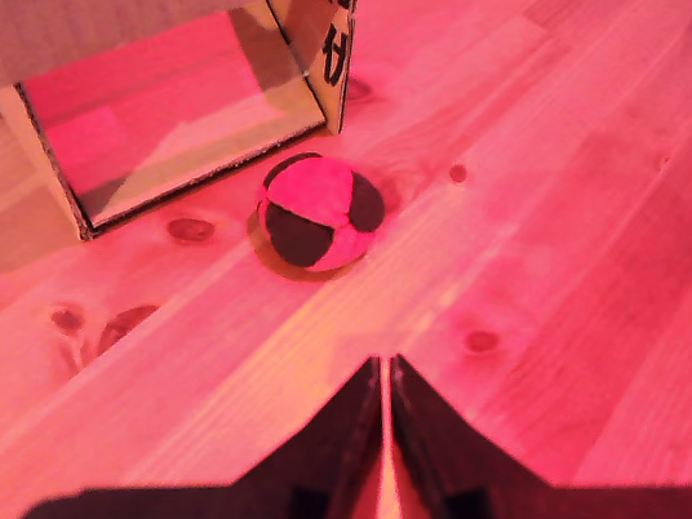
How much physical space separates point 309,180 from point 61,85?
0.13 meters

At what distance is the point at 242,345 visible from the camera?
0.873 feet

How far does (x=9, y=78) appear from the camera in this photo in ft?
0.62

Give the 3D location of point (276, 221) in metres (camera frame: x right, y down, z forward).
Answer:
(-0.032, -0.018, 0.269)

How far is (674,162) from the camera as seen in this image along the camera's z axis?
35.2cm

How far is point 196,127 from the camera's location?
308 millimetres

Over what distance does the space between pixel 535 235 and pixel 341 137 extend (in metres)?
0.12

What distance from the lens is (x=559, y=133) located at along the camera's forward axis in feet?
1.16

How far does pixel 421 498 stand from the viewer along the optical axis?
0.09m

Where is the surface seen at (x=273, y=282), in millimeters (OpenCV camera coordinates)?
(-35, 11, 283)

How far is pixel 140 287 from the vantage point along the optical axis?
27.5 cm

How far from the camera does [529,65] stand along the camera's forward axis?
1.254ft

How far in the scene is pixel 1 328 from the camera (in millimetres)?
258

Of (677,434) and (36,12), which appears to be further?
(677,434)

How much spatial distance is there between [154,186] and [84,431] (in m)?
0.12

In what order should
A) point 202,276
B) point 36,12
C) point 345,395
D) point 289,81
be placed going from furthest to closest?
point 289,81 → point 202,276 → point 36,12 → point 345,395

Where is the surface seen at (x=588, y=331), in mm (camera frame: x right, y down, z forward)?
(120, 36, 289)

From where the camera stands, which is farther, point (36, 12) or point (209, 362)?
point (209, 362)

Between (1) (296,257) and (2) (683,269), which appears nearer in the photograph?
(1) (296,257)

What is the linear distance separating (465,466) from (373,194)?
0.21 m

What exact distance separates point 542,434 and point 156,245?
20.0 centimetres

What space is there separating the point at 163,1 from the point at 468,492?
0.657 feet

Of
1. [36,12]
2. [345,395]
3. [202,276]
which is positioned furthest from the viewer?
[202,276]
